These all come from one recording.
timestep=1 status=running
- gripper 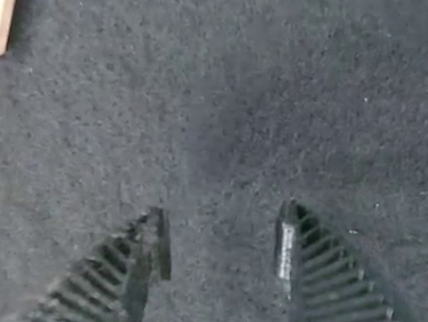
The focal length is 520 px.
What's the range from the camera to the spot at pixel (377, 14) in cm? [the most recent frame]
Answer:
Around 12.4 centimetres
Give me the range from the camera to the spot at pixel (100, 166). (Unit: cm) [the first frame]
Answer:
Around 13.6 centimetres
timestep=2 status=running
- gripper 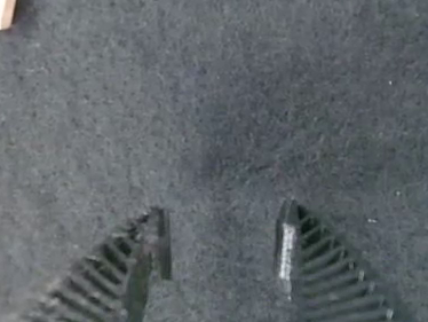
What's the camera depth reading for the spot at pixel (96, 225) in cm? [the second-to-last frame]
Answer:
Around 14.0 centimetres
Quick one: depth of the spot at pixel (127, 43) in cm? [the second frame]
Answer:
Around 12.3 centimetres
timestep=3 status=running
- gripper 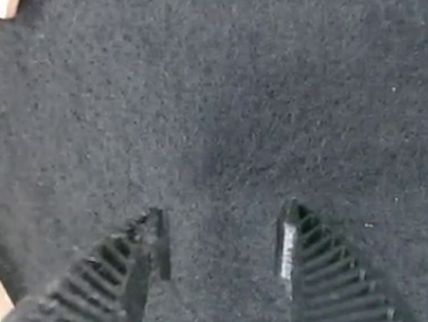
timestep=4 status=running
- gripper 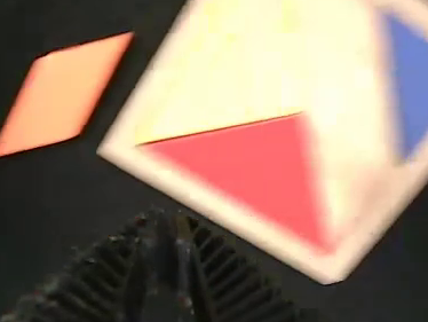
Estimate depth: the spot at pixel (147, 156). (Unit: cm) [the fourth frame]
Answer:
Around 21.8 centimetres
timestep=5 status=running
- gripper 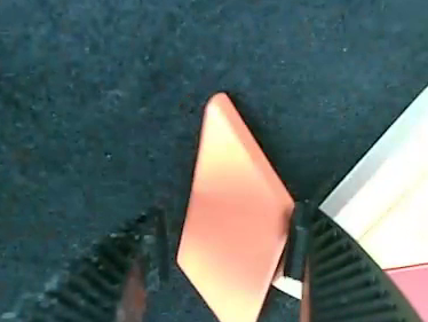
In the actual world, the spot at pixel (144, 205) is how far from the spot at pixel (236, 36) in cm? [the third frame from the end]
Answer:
Around 4.8 centimetres
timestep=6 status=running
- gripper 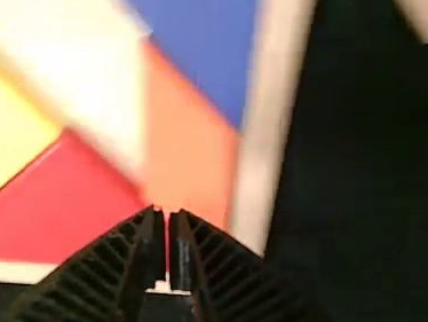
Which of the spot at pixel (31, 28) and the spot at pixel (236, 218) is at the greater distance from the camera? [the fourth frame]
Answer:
The spot at pixel (236, 218)
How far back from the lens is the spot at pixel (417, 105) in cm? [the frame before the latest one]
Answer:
Around 11.9 centimetres
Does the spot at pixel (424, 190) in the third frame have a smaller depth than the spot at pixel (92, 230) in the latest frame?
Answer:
Yep
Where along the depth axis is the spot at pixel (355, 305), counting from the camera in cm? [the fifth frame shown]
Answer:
Around 9.6 centimetres
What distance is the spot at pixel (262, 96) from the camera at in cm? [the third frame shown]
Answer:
Around 12.5 centimetres
